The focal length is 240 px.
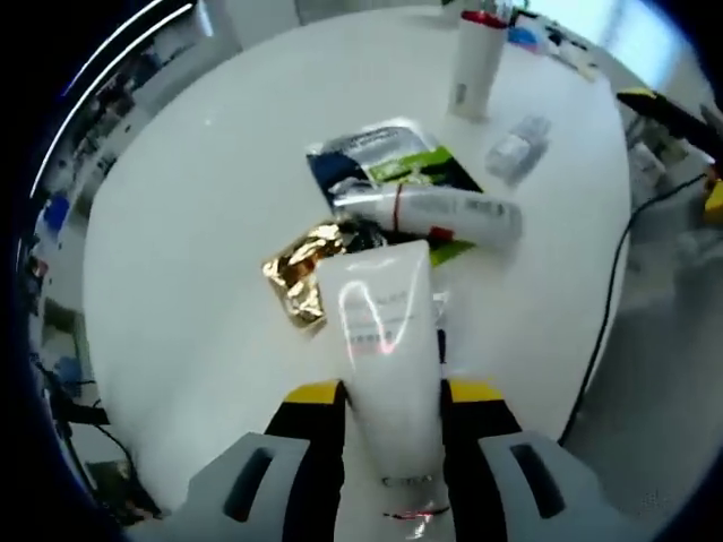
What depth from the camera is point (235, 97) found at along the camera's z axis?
0.31 meters

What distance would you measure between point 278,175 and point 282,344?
0.499 ft

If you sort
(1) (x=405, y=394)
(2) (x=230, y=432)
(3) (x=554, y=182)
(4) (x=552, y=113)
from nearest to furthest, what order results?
(1) (x=405, y=394)
(2) (x=230, y=432)
(3) (x=554, y=182)
(4) (x=552, y=113)

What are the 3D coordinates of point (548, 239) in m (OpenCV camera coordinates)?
(0.153, -0.028, 0.154)

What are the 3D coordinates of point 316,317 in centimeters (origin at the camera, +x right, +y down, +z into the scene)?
(-3.0, 3.0, 15.4)

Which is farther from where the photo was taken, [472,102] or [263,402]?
[472,102]

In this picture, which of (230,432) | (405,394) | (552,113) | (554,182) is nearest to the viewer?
(405,394)

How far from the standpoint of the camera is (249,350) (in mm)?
154

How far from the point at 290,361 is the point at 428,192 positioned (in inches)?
5.56

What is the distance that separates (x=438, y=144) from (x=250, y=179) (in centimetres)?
18.7

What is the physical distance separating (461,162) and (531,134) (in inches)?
3.29

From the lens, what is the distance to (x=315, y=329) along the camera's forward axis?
15.4 centimetres

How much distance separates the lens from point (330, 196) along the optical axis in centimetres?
18.2

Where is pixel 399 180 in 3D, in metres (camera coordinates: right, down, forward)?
(0.029, -0.071, 0.178)

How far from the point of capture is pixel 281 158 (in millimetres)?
216

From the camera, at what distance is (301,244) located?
0.570ft

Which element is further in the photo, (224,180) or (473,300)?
(224,180)

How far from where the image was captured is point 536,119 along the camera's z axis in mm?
166

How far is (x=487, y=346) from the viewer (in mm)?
135

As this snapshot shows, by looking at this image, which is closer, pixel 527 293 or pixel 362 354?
pixel 362 354

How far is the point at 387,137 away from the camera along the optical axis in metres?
0.20

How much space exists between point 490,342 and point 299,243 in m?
0.15

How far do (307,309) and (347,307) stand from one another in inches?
2.63
